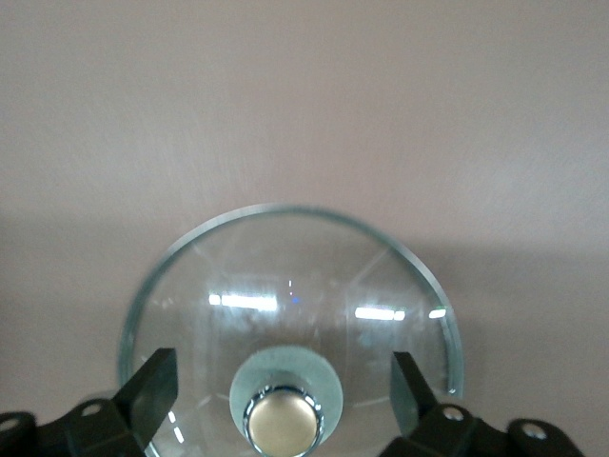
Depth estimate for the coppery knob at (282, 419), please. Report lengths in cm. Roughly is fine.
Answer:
About 19 centimetres from the camera.
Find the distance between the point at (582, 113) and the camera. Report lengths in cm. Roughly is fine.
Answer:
The point at (582, 113) sits about 25 centimetres away.
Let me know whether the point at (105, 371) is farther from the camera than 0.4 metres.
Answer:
No.
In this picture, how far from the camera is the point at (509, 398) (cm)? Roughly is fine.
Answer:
Roughly 26 centimetres from the viewpoint.
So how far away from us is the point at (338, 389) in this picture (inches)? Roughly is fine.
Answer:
Close to 9 inches.
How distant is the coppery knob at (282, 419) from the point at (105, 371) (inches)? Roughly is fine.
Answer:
Close to 6 inches.
